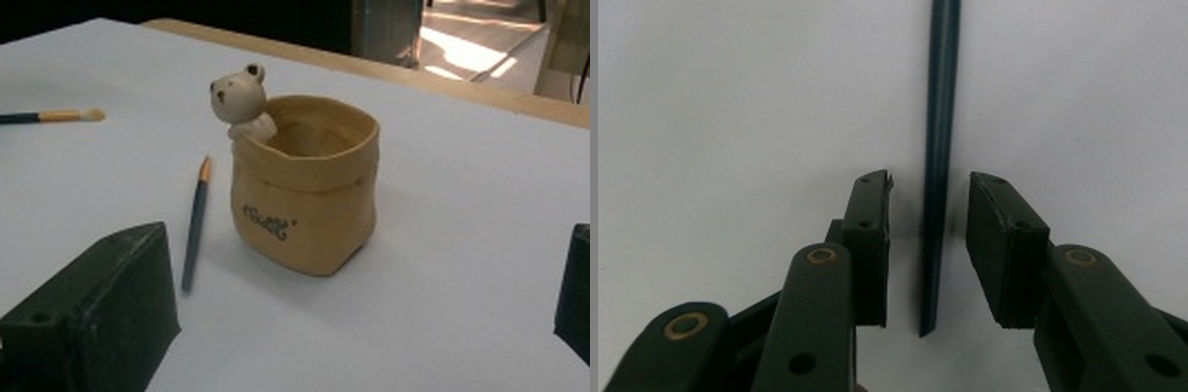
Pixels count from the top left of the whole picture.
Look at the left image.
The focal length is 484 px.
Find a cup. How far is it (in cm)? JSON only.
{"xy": [309, 200], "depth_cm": 24.0}
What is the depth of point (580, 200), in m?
0.33
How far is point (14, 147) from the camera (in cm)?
39.8
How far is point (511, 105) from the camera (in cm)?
49.5
